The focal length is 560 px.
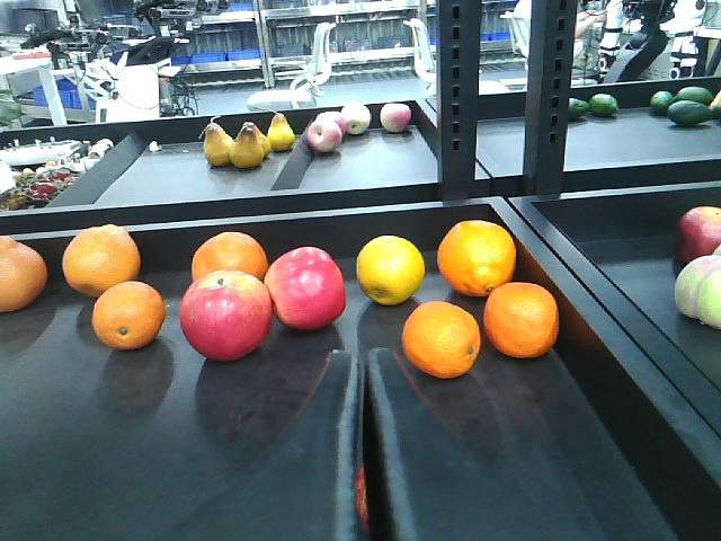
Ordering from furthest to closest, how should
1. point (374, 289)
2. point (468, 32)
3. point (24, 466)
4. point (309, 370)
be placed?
point (468, 32) > point (374, 289) > point (309, 370) > point (24, 466)

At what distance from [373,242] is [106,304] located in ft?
1.03

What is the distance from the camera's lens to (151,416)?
0.54 m

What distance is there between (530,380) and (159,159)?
1189mm

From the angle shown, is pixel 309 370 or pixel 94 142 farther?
pixel 94 142

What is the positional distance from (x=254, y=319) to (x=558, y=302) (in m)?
0.32

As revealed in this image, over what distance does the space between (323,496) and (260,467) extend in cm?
1.2

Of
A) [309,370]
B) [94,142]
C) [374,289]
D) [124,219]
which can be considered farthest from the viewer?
[94,142]

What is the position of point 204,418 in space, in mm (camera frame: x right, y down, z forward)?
(-149, 154, 531)

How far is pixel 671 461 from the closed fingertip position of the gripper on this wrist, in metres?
0.36

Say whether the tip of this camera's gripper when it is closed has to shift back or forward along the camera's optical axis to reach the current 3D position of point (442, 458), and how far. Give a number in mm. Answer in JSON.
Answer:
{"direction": "back", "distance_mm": 44}

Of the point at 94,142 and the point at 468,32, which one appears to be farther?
the point at 94,142

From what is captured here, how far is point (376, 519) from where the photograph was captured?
88 millimetres

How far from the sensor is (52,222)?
35.61 inches

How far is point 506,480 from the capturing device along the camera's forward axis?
441 millimetres

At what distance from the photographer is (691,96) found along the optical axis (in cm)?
143.6

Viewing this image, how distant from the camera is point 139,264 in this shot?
2.522ft

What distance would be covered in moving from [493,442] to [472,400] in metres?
0.06

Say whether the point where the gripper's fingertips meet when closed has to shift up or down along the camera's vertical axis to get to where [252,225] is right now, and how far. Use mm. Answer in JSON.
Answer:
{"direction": "up", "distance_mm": 74}

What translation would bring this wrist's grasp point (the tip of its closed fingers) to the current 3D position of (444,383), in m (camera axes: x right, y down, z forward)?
(0.082, 0.096, 0.432)

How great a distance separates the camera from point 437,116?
2.668 ft

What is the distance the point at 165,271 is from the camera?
32.69 inches

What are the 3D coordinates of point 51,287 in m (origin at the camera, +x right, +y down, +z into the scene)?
(-0.449, 0.045, 0.810)

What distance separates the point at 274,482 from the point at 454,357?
47.3 centimetres

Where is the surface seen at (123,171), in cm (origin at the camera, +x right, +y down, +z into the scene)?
(-57.5, -20.6, 134.9)

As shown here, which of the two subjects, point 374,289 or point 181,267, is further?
point 181,267

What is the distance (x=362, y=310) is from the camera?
69.4 centimetres
